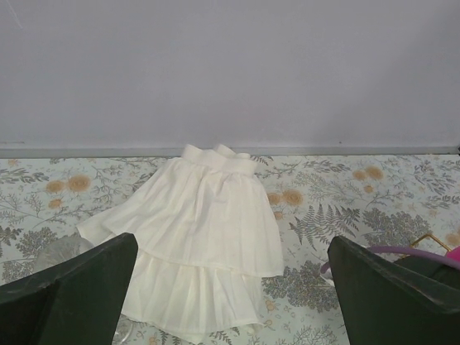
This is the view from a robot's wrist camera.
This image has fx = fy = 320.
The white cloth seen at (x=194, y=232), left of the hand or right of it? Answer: left
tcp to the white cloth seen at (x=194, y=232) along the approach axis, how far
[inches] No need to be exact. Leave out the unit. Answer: 8
